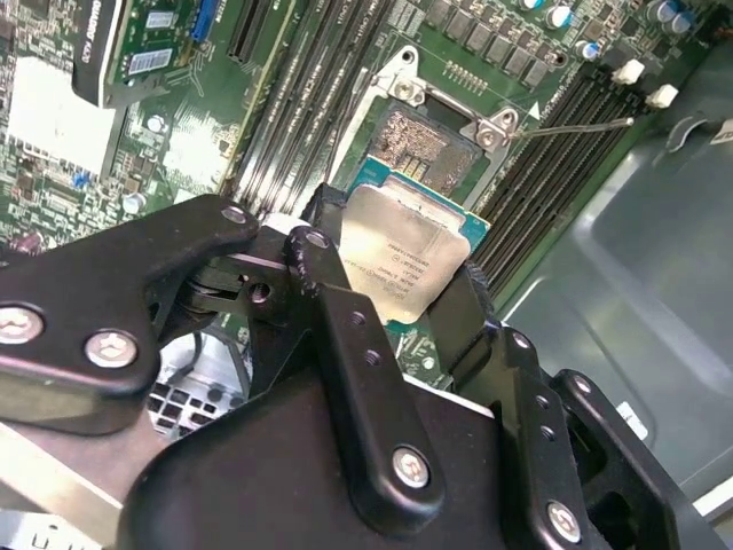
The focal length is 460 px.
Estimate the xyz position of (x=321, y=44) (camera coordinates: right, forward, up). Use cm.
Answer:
(-1.9, 20.2, 10.2)

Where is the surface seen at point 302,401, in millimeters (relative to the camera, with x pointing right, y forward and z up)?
(-10, 74, -21)

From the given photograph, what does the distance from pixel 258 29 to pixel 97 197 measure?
0.123 m

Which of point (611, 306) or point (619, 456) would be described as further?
point (611, 306)

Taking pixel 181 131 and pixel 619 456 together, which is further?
pixel 181 131

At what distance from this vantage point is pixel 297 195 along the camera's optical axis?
23.6cm

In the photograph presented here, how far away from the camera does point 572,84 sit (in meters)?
0.210

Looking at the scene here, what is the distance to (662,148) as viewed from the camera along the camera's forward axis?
0.701ft

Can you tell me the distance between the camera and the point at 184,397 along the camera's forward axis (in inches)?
12.20

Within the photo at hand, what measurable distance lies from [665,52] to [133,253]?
9.38 inches

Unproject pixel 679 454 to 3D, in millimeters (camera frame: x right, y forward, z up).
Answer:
(99, 140, -57)

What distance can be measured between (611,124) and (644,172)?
31mm

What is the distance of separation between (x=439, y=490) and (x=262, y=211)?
19.6 cm

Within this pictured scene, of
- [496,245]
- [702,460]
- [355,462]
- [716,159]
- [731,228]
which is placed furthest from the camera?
[496,245]

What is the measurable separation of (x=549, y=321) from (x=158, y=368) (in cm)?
20.7

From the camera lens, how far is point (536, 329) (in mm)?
238

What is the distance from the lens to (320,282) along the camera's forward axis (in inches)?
3.85

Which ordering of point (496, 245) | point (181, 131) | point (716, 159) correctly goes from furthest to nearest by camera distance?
point (496, 245)
point (181, 131)
point (716, 159)

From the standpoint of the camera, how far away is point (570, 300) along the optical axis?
22.3 centimetres

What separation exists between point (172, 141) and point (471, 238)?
161 mm

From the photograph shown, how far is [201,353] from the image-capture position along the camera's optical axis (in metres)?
0.306

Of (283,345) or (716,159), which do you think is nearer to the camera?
(283,345)

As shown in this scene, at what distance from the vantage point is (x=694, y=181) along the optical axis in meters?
0.188
